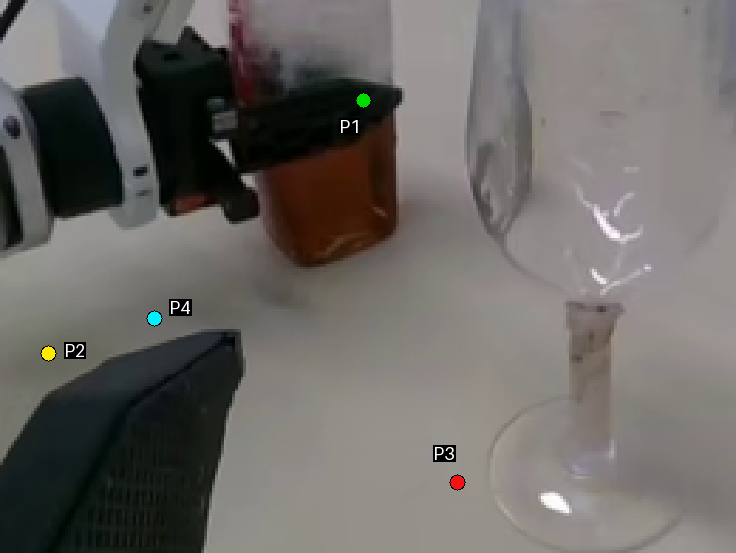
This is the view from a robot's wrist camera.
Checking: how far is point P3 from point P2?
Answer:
18.5 centimetres
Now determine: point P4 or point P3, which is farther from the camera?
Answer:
point P4
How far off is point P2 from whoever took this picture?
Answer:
41.8 centimetres
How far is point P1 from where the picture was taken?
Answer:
37.7 centimetres
